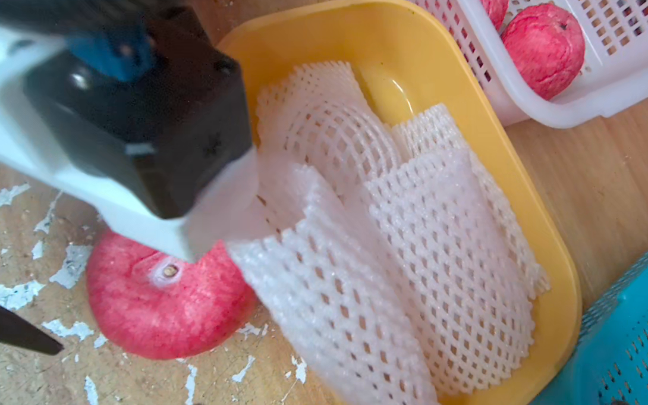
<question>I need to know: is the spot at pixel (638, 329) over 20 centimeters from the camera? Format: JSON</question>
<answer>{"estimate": true}</answer>
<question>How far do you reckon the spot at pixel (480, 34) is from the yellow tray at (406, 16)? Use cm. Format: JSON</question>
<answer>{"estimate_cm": 6.6}</answer>
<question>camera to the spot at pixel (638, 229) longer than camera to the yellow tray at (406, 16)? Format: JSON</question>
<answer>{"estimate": true}</answer>
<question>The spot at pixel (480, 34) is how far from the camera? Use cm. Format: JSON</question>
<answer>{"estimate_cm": 21.3}</answer>
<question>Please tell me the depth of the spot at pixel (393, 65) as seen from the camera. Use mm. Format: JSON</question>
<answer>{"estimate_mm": 299}</answer>
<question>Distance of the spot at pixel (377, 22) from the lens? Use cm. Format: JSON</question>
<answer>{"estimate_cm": 27.2}</answer>
